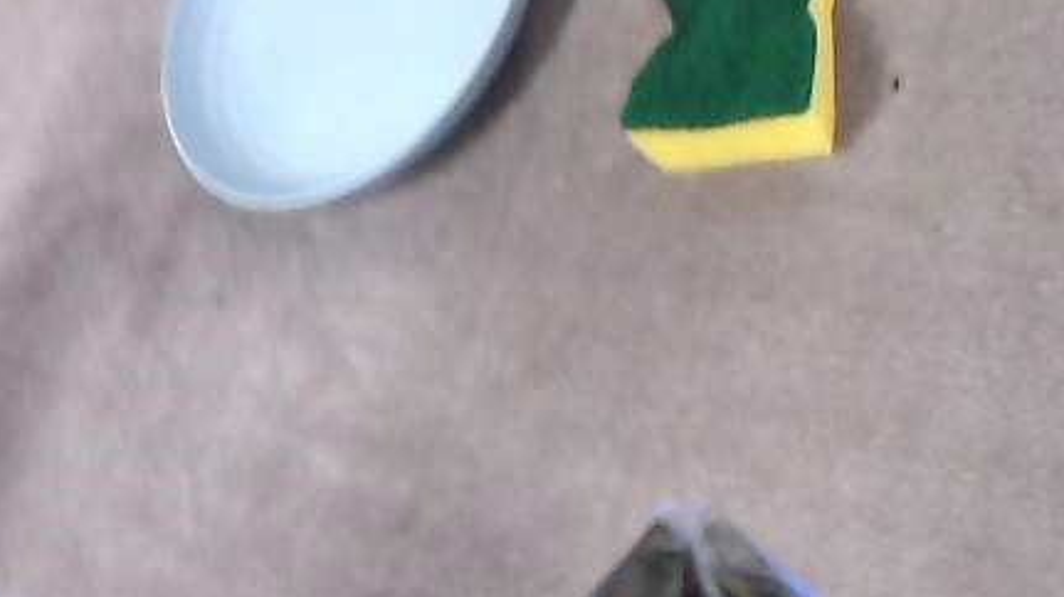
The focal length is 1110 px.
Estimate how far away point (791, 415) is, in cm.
34.2
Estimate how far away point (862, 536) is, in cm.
32.2
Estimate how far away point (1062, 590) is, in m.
0.293
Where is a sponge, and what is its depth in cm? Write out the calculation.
Location: (734, 90)
Endpoints: (665, 0), (833, 7)
Apparent span = sqrt((833 - 665)**2 + (7 - 0)**2) = 168 px
Physical span ~ 5.4 cm
Depth = focal length * physical span / apparent span = 1110 * 5.4 / 168 = 35.7 cm
